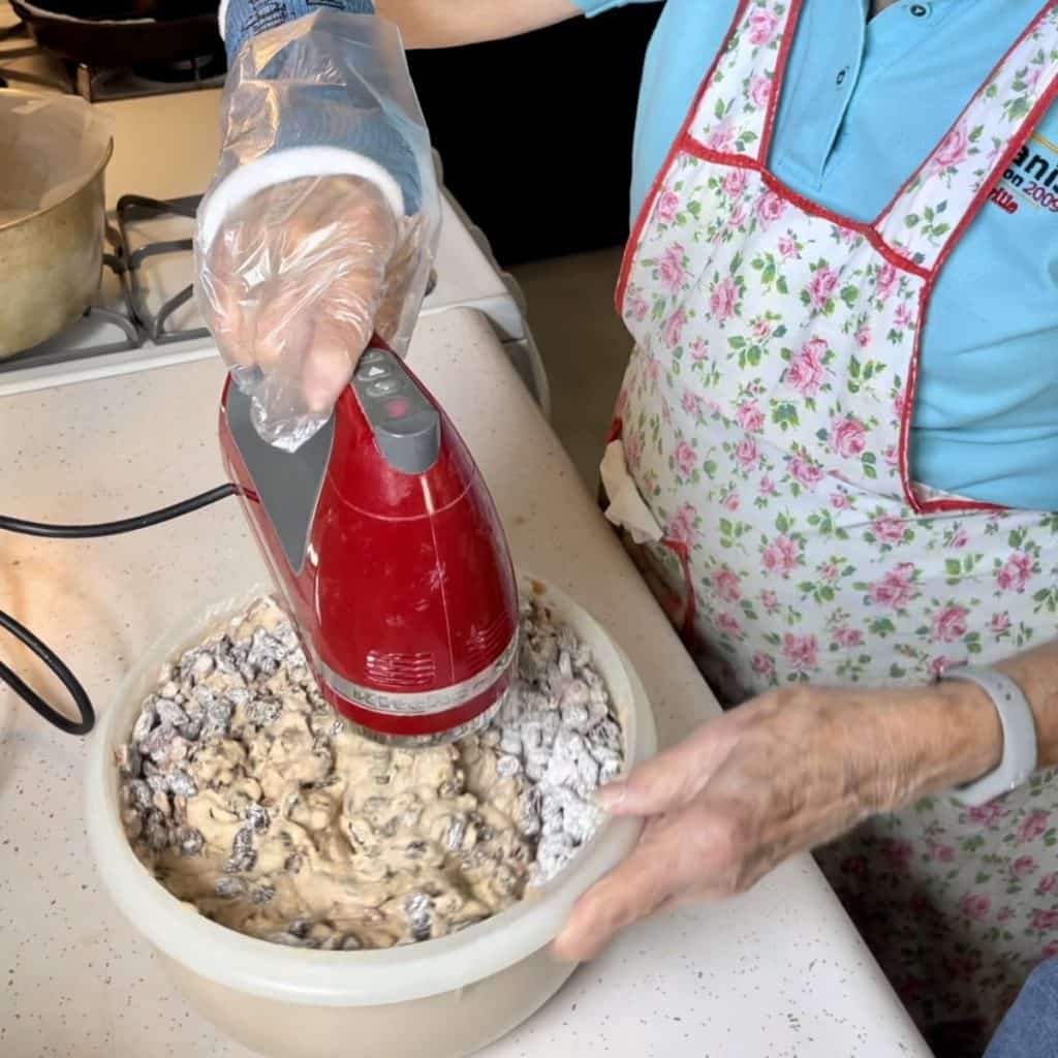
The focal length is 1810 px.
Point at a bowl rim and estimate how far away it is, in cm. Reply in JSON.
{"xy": [372, 964], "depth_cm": 74.2}
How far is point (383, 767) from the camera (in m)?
0.843
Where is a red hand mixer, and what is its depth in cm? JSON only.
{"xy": [385, 555], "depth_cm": 72.7}
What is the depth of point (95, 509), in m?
1.096
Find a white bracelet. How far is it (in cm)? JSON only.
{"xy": [1012, 736], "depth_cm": 80.2}
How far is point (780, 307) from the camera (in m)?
1.018
